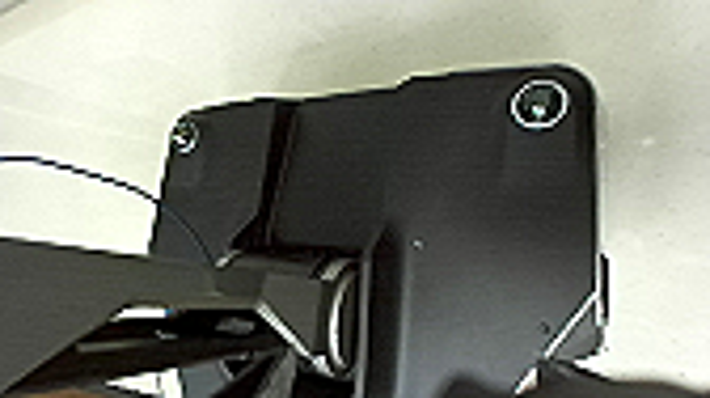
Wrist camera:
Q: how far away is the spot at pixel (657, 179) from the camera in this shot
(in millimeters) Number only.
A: 582
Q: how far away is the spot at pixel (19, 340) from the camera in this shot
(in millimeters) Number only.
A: 178
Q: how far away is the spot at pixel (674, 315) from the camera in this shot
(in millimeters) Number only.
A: 556
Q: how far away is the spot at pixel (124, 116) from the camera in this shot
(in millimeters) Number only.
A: 1154
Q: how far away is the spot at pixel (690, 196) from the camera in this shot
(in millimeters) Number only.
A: 563
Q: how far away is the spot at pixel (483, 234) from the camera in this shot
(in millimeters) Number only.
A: 418
